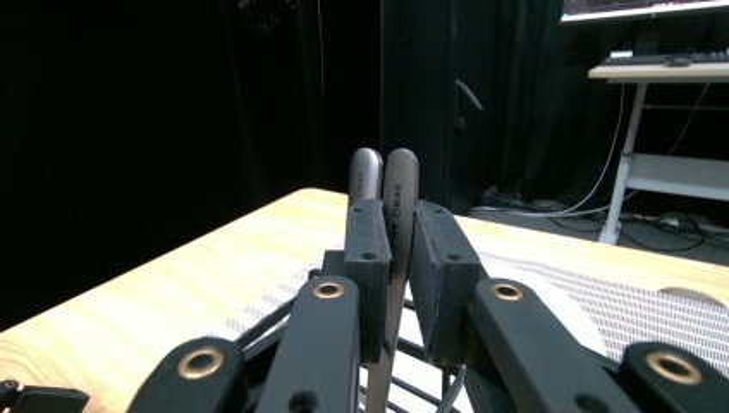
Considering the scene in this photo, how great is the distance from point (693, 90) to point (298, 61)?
1.515 m

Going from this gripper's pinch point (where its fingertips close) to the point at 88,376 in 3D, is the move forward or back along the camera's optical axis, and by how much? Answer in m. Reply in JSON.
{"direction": "forward", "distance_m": 0.198}

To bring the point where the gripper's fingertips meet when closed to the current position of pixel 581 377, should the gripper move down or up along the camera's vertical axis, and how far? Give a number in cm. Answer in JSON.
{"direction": "down", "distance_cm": 1.7}

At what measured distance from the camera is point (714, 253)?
1.426 metres

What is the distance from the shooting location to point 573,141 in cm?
176.9

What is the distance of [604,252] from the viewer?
415 millimetres

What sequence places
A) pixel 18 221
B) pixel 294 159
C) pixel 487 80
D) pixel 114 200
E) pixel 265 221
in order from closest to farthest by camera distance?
pixel 265 221, pixel 18 221, pixel 114 200, pixel 294 159, pixel 487 80

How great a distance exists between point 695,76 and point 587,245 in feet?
3.144

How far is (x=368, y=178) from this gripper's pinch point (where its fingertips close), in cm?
1.8

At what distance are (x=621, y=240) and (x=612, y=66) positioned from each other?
743 millimetres

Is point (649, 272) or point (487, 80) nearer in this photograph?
point (649, 272)

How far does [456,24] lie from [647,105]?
0.824 m

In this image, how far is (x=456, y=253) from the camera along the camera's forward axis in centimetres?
7.8

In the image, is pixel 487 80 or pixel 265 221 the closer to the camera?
pixel 265 221

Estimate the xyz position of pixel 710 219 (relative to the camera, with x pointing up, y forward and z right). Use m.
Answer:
(-0.056, 1.607, 1.503)

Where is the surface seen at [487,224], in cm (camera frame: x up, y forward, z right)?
(-2.4, 50.0, 16.5)

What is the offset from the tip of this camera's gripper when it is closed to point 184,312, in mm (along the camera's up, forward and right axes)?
(-101, 265, -190)

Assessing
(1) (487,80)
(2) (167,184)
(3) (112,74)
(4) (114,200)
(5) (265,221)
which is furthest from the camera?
(1) (487,80)

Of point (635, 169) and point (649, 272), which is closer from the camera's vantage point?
point (649, 272)

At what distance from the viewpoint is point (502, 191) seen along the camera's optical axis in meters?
2.072

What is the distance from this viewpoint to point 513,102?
1881 mm

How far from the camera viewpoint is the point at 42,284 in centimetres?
96.8

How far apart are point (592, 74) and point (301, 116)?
1.012m

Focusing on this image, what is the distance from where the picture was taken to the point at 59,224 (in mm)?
970

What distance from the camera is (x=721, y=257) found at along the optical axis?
1.400 metres

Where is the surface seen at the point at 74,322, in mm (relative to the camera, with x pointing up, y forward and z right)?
(-118, 377, -294)

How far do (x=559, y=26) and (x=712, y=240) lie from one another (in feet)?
3.602
